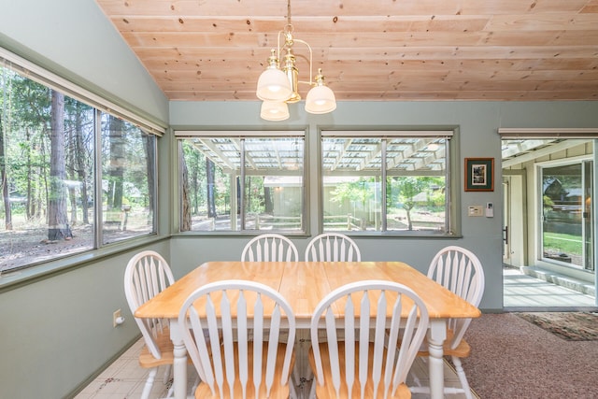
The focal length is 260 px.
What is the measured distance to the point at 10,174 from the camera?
1424mm

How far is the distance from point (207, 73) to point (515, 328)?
155 inches

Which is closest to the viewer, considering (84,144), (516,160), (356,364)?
(356,364)

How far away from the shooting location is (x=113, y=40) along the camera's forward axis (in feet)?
6.93

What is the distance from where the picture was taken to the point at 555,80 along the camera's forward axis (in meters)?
2.64

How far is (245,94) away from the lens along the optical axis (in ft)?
9.53

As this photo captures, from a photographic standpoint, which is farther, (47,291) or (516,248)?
(516,248)

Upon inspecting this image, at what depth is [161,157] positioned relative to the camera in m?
2.99

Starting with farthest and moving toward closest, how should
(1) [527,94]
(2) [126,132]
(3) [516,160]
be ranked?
(3) [516,160]
(1) [527,94]
(2) [126,132]

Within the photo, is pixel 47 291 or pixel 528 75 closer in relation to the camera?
pixel 47 291

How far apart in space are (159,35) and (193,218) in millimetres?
1873

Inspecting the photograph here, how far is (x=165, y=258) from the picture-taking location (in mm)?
2949

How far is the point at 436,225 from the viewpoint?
314 centimetres

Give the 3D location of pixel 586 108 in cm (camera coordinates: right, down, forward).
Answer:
(319, -101, 294)

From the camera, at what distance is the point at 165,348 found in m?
1.48

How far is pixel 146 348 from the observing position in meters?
1.49

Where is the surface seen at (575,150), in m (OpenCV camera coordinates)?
(3.58, -0.63, 3.43)

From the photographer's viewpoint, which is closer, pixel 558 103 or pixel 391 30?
pixel 391 30

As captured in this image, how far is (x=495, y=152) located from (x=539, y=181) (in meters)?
1.70

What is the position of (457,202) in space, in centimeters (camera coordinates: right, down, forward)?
(179, 3, 298)

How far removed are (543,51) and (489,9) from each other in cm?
79

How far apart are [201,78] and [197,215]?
153cm

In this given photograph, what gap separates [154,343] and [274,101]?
1.44m
